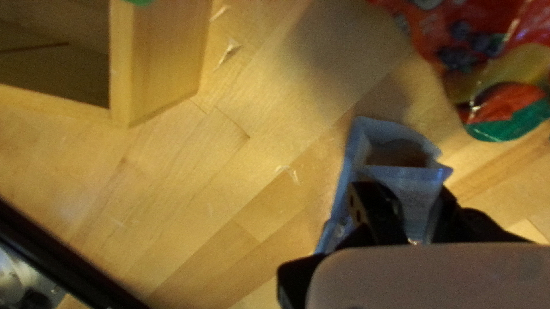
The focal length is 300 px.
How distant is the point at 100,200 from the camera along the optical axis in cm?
23.2

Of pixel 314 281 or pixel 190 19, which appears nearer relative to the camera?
pixel 314 281

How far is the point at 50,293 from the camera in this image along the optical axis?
0.977 feet

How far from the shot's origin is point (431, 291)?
0.226 ft

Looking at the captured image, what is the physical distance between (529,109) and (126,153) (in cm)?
22.4

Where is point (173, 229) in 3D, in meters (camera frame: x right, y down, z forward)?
(-0.076, 0.053, 0.230)

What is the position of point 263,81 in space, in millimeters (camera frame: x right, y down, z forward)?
(-5, -43, 162)

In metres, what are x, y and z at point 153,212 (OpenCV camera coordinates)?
(-0.090, 0.039, 0.226)

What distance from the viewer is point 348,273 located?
75mm

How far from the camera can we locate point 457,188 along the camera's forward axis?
16.7 centimetres

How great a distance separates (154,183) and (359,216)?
0.480 ft

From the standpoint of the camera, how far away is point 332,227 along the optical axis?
0.630 ft

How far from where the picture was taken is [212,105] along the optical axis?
0.574ft

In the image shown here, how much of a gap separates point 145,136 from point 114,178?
51 mm

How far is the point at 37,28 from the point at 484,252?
8.93 inches

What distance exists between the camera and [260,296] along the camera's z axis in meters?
0.244

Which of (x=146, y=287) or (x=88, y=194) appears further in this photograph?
(x=146, y=287)

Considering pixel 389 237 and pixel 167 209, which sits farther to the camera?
pixel 167 209

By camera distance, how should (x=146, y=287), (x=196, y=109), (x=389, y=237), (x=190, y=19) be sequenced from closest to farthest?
(x=389, y=237), (x=190, y=19), (x=196, y=109), (x=146, y=287)

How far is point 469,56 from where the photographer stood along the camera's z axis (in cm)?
12.1

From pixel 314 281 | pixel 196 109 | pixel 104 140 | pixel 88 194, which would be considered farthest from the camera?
pixel 88 194

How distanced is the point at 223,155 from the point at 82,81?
0.085m

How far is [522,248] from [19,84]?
0.173 m
